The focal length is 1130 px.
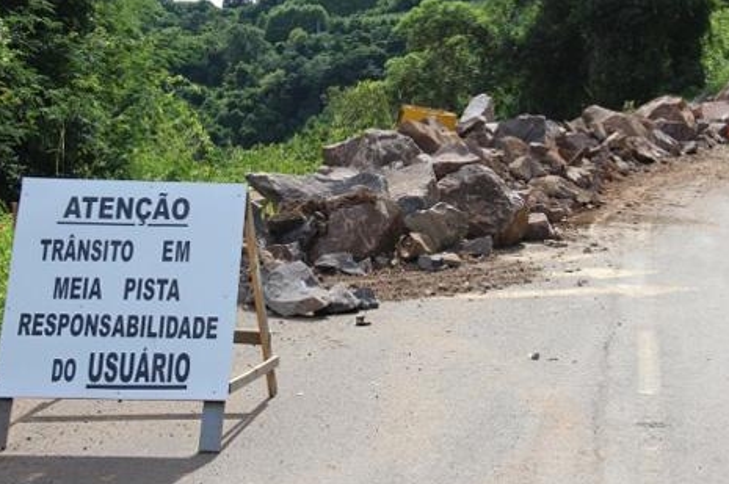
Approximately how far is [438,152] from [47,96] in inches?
256

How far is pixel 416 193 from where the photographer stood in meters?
11.9

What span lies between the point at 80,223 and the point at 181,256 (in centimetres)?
60

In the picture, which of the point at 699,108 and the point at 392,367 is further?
the point at 699,108

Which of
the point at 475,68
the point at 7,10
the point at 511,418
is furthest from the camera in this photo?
the point at 475,68

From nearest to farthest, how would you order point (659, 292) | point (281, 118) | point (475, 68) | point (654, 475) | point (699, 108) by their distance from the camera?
point (654, 475)
point (659, 292)
point (699, 108)
point (475, 68)
point (281, 118)

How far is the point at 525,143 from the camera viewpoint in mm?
16046

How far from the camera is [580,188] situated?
15.0m

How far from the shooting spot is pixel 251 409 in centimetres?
659

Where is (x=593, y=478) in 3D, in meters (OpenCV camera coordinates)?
(1.05, 1.09, 5.22)

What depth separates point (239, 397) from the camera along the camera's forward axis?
22.6ft

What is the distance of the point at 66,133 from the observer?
55.8 ft

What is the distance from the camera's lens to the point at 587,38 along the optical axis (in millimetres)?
33972

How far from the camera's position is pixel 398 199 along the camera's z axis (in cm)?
1184

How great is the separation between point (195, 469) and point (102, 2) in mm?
15288

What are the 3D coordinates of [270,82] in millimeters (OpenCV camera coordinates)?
(-6532, -11107, 78552)

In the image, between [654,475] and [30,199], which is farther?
[30,199]

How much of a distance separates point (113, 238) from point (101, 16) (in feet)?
46.8

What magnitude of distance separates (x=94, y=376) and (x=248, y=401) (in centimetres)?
111

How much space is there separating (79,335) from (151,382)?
48cm

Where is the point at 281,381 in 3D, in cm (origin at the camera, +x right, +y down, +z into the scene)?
(-53, 89, 722)

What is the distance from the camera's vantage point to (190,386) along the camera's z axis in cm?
594

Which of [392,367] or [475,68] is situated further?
[475,68]
